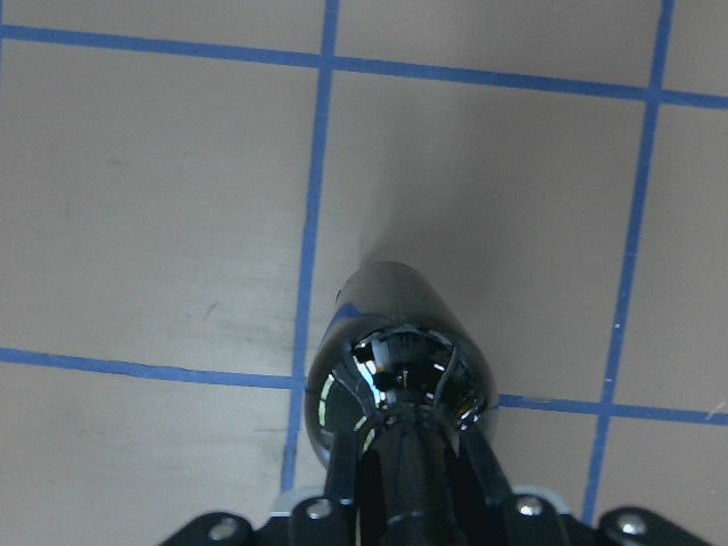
- Guess how far the spot at pixel (251, 30) is from the lens. Use centimeters. No need to be exact. Just the number.
= 38
- Say the depth of the spot at pixel (619, 25). Use centimeters. No need to be exact. Just the number.
= 38
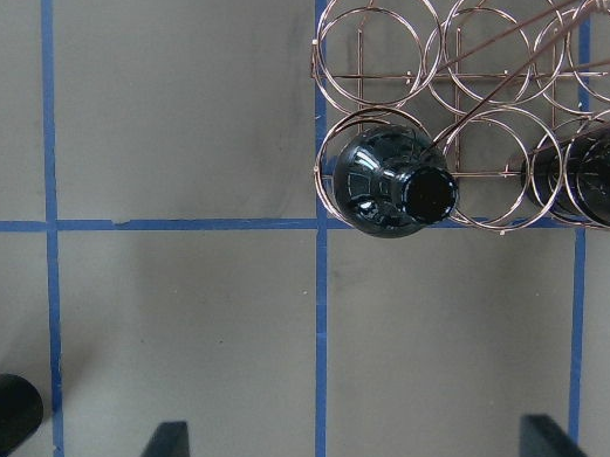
- Guess how far the spot at pixel (151, 227) is from the lens. Use centimeters. No need to be exact. Just the number.
= 49
- Say the depth of the spot at pixel (364, 187). Use centimeters. No need to be exact. Just the number.
= 32
